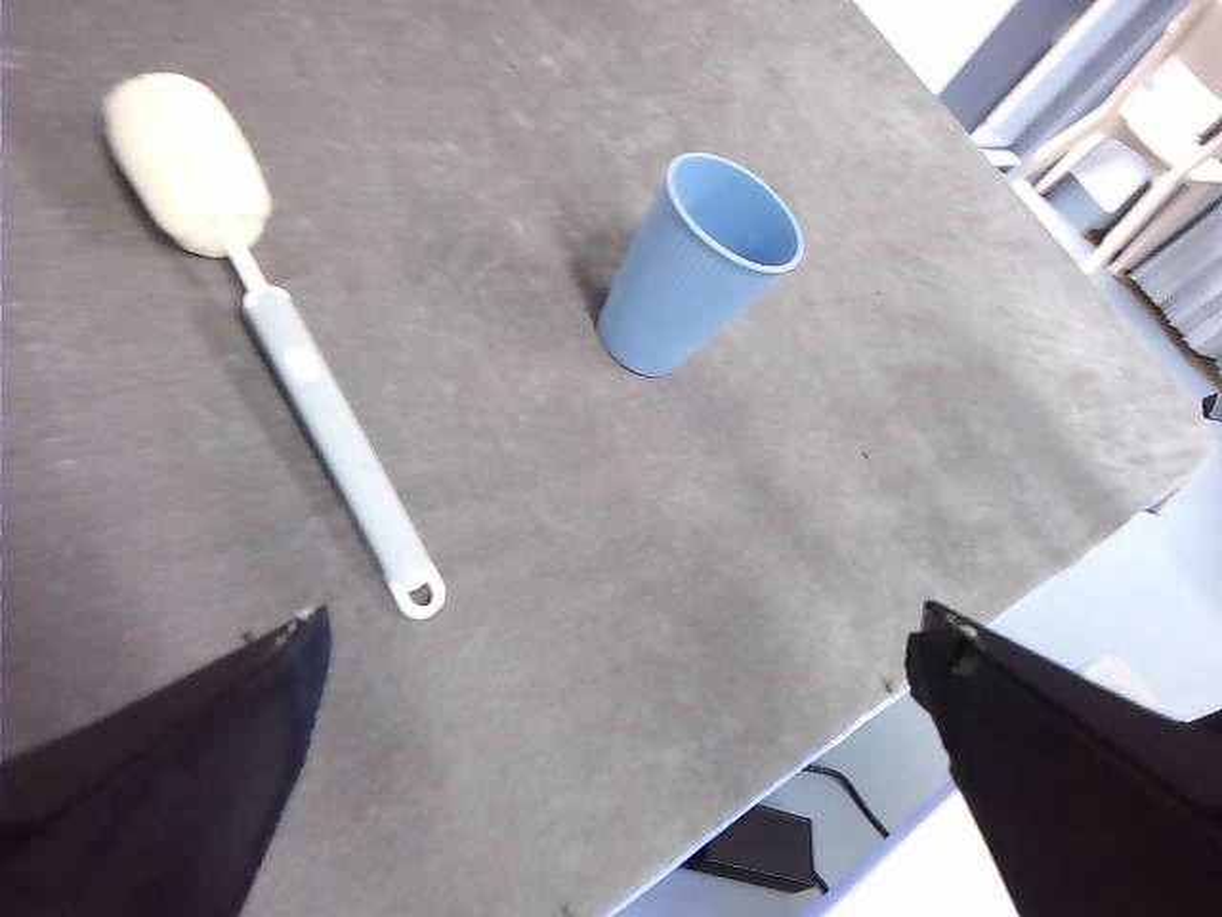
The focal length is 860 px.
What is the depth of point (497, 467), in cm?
41.6
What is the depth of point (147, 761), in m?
0.09
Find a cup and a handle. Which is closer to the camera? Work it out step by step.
Cup: pixel (739, 218), depth: about 49.3 cm
Handle: pixel (413, 581), depth: about 35.4 cm
Depths: 35.4 < 49.3
Closer to the camera: handle
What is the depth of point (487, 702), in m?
0.35
